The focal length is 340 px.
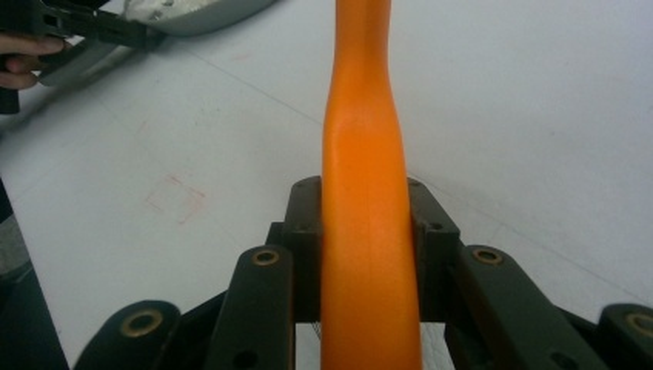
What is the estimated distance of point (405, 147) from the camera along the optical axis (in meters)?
0.19

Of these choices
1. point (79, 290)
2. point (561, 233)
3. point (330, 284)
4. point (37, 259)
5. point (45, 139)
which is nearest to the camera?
point (330, 284)

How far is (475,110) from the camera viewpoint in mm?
194

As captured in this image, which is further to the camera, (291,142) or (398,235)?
(291,142)

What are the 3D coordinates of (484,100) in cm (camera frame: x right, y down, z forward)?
(9.3, -4.9, 19.6)

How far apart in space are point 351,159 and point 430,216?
0.083 feet

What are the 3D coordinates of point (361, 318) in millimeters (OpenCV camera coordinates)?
(8, 29, 73)

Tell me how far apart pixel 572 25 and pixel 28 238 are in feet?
1.31

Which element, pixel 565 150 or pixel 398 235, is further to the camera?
pixel 565 150

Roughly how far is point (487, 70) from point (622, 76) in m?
0.07

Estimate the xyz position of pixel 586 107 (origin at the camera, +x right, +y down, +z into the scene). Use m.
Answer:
(0.138, -0.041, 0.176)

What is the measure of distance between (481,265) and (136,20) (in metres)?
0.36

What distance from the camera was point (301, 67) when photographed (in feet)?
0.85

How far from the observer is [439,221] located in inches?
3.16

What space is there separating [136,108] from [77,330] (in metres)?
0.18

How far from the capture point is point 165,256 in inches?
7.94

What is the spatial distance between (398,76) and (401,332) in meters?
0.19

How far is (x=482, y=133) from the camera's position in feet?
0.61

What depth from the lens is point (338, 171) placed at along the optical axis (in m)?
0.09

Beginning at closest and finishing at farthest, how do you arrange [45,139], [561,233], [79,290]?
[561,233]
[79,290]
[45,139]

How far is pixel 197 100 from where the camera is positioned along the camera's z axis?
0.27 metres

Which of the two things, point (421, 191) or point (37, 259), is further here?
point (37, 259)

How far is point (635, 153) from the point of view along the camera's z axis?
157 mm
